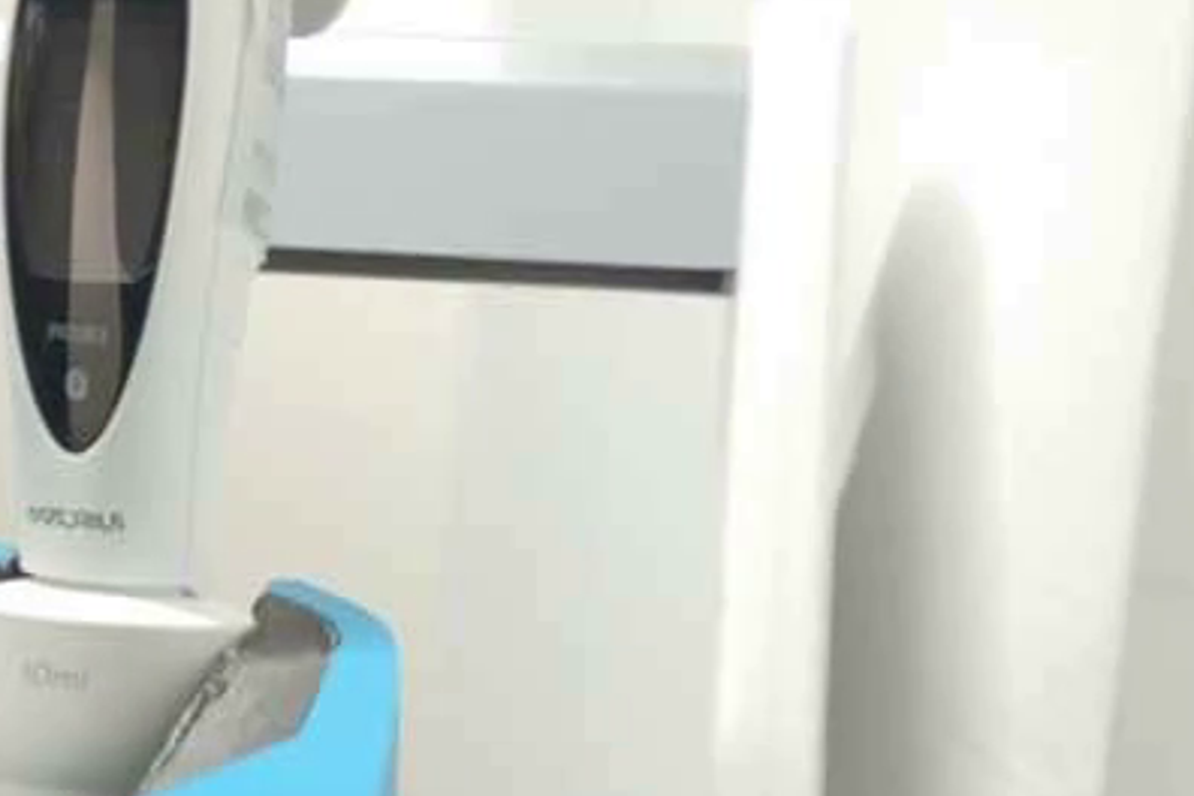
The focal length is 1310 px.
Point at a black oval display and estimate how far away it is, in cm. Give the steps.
Position in the image: (101, 40)
Edge pixels: (6, 113), (177, 130)
Span in the image = √((177 - 6)² + (130 - 113)²) = 172 px
Real span ≈ 1.5 cm
Depth = focal length × real span / span in the image = 1310 × 1.5 / 172 = 11.4 cm
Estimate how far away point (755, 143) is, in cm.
26.6
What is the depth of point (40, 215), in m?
0.114
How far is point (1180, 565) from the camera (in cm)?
25.0
